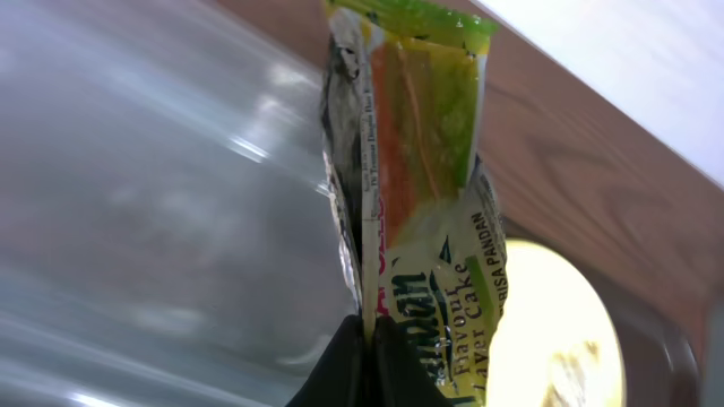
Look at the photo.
The estimated depth of the spot at (78, 206) from the camera is 19.1 centimeters.
The image puts the spot at (171, 251) at a depth of 20.3 centimeters.
Measured from the camera, the spot at (255, 340) is 21.1 centimeters away.
The spot at (584, 308) appears at a camera distance of 28.5 centimeters.
From the camera's viewpoint, the farther of the spot at (134, 201) and the spot at (628, 33) is the spot at (628, 33).
